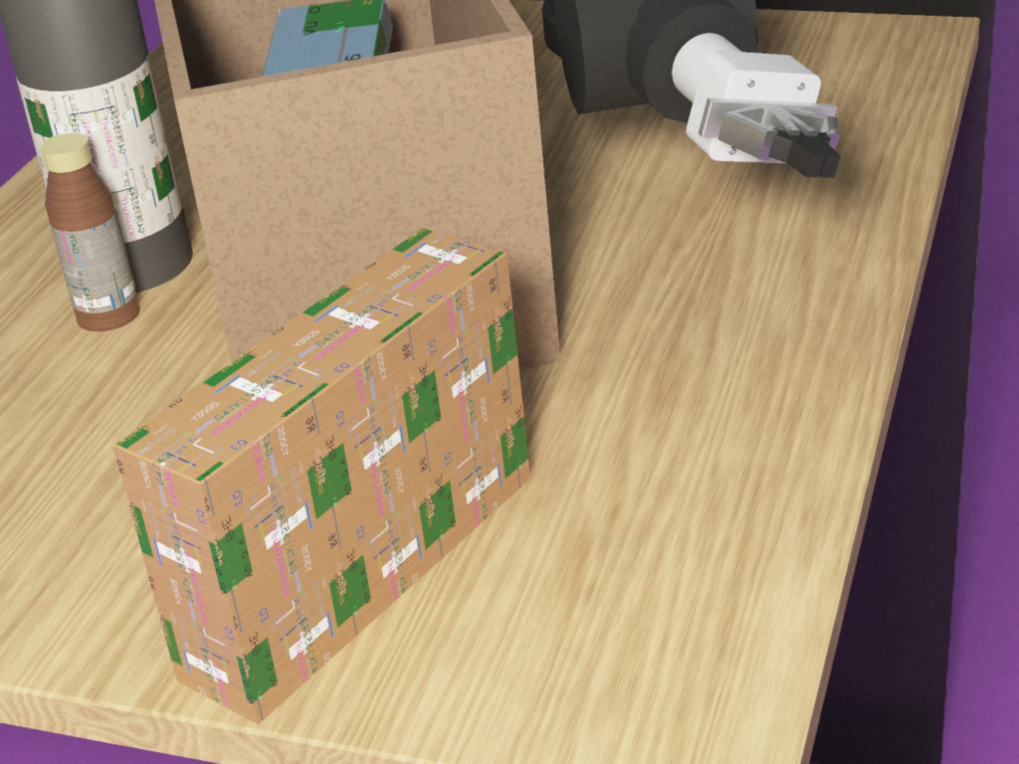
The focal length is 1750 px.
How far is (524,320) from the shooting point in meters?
1.076

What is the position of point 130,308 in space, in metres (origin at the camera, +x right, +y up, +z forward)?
(-0.256, 0.049, 1.182)

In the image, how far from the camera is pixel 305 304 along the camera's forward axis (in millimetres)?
1034

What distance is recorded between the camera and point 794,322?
111.2 cm

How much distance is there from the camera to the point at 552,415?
1052mm

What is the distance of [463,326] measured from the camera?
90.4 cm

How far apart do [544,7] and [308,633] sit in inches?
30.18

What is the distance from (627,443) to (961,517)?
4.887ft

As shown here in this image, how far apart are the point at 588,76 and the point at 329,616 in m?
0.402

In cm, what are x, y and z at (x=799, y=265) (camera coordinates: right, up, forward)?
(19.4, 7.8, 116.8)

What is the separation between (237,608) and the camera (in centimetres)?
82.0

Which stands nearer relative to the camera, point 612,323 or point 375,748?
point 375,748

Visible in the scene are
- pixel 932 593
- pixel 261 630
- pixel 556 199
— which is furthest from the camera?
pixel 932 593

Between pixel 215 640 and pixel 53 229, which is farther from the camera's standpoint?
pixel 53 229

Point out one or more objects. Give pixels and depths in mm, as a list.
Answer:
- bottle (88,236): 1138 mm

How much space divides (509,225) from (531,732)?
328mm

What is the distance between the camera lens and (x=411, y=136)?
3.252 feet

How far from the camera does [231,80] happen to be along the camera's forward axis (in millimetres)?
1255
